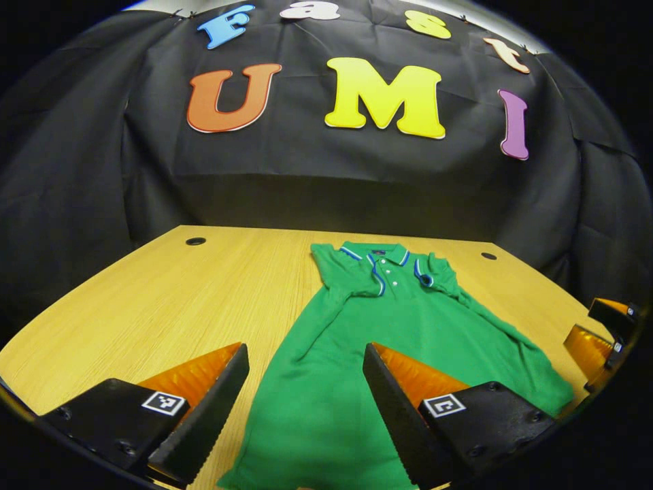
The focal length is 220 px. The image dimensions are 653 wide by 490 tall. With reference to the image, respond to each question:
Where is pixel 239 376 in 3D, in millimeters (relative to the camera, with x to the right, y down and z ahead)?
(-52, 88, 100)

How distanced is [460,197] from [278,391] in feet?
2.340

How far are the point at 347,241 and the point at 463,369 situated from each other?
406mm

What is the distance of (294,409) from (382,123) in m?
0.676

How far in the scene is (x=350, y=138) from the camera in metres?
0.517

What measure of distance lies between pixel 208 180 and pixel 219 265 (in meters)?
0.327

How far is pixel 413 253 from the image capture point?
1.683ft

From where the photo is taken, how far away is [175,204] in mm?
570

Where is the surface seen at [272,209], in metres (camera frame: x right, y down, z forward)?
(-0.153, -0.113, 0.595)

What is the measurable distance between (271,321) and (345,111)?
579 millimetres

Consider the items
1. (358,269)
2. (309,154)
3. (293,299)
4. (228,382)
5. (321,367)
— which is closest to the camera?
(228,382)

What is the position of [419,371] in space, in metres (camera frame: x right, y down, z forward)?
(0.052, 0.079, 0.093)

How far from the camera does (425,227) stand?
2.045 ft

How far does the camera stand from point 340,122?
498mm

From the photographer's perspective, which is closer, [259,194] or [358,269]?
[358,269]

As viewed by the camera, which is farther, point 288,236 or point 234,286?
point 288,236

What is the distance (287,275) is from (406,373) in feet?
1.017

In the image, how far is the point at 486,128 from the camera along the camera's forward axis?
45.6cm

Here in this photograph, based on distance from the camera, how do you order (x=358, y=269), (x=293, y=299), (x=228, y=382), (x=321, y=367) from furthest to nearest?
(x=358, y=269) → (x=293, y=299) → (x=321, y=367) → (x=228, y=382)

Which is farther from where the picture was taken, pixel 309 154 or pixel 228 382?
pixel 309 154

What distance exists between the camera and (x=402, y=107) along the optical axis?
473 mm

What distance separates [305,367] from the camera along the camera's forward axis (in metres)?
0.192

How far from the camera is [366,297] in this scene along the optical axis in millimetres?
329
